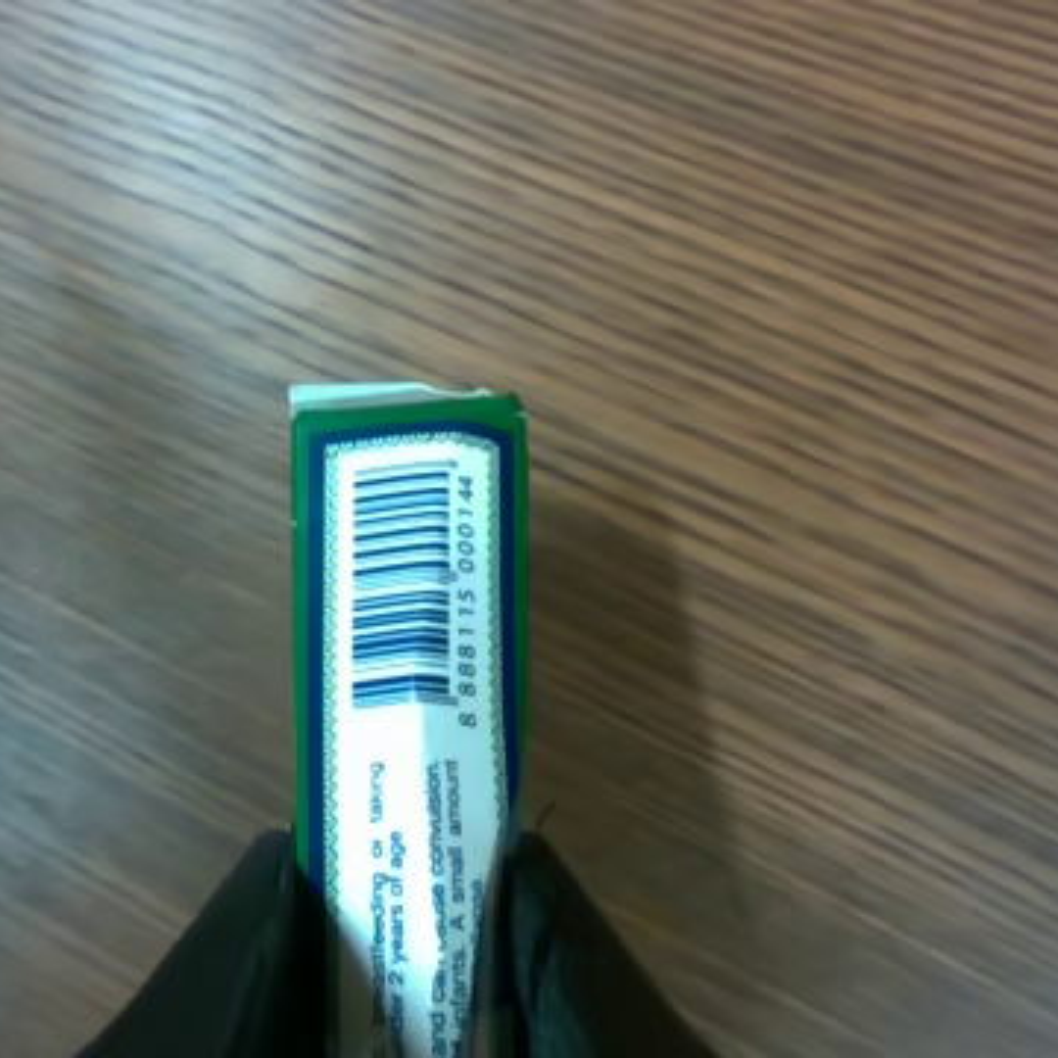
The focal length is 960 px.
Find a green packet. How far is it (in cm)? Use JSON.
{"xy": [404, 451], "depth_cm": 8.7}
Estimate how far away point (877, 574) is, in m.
0.121
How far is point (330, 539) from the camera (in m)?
0.086
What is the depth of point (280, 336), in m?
0.137
